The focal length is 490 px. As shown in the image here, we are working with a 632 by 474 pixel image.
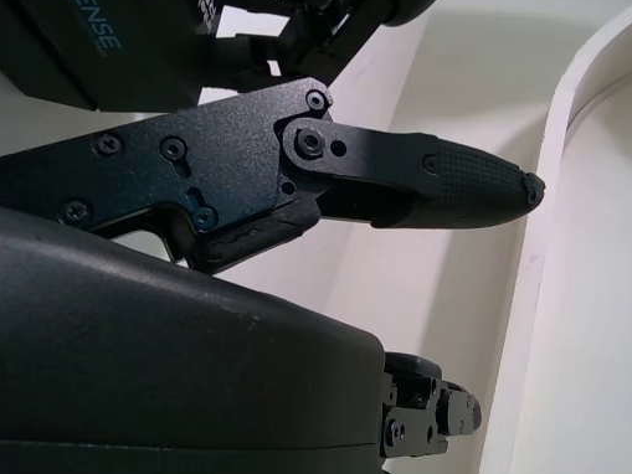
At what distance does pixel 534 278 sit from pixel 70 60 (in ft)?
2.10

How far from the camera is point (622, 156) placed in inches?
33.49

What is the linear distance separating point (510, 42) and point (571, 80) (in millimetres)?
206

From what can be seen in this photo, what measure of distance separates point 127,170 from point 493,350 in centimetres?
78.3

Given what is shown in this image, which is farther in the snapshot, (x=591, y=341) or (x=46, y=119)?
(x=591, y=341)

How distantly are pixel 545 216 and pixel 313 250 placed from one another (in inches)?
13.78

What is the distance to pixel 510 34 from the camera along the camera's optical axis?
95.1cm

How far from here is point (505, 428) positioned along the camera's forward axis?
61.3cm

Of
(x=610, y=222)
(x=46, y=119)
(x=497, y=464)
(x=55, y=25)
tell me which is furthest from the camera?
(x=610, y=222)

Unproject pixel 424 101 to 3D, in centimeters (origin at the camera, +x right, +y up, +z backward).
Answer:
(21.3, 26.8, -93.9)

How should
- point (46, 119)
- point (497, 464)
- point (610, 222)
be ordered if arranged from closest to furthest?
1. point (46, 119)
2. point (497, 464)
3. point (610, 222)

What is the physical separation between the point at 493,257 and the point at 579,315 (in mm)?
160

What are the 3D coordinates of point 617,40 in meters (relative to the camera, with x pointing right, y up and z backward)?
(0.538, 0.351, -0.816)

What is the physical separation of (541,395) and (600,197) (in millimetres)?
364

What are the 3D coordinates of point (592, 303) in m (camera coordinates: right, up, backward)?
(0.443, -0.107, -0.756)

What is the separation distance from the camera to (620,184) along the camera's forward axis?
828 mm

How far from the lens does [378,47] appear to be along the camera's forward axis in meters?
0.73

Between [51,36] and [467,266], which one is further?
[467,266]

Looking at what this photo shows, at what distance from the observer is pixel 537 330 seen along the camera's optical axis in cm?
76.8

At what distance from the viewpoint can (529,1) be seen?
963mm

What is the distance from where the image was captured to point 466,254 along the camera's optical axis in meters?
0.82

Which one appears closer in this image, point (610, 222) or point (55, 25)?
point (55, 25)

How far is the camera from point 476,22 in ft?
3.19
